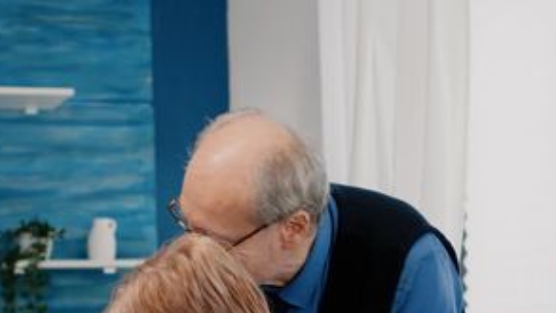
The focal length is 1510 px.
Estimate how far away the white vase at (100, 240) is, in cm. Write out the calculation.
Endpoints: (102, 217), (101, 264)
Real span: about 17.0 cm
Span in pixels = sqrt((102 - 101)^2 + (264 - 217)^2) = 47 px
Depth = focal length * real span / span in pixels = 1510 * 17.0 / 47 = 546.2 cm
